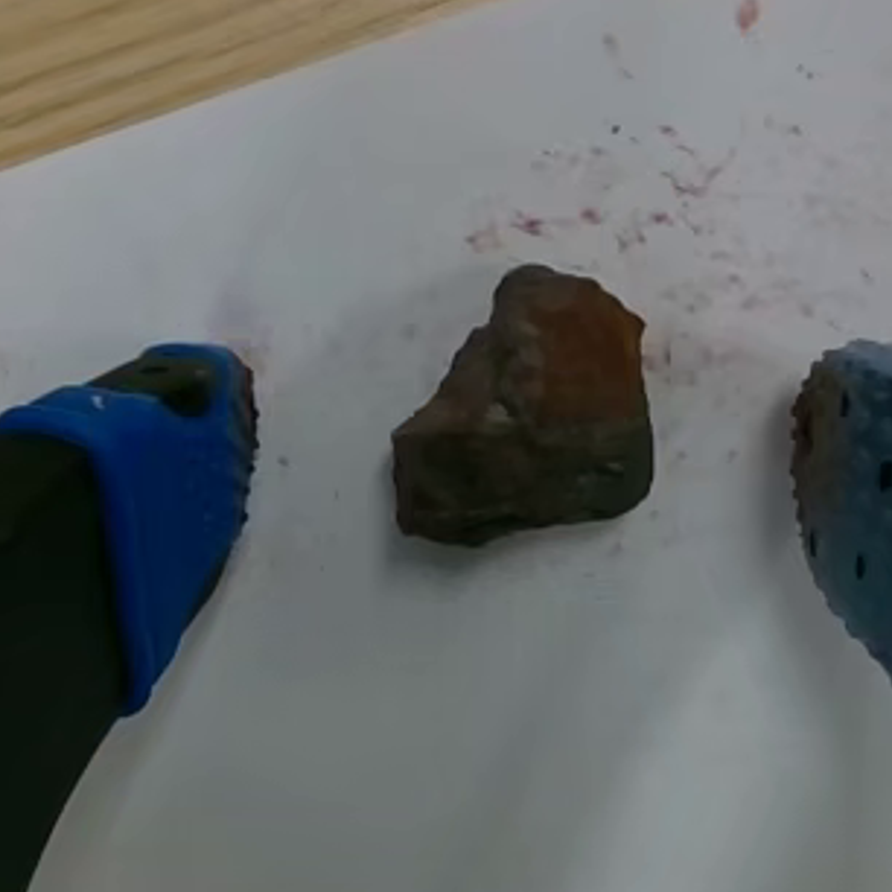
1. Can the camera see the dark reddish-brown rock right now? Answer yes or no.
yes
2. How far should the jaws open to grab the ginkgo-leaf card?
not found
3. Give the pixel coordinates of the white paper.
column 706, row 840
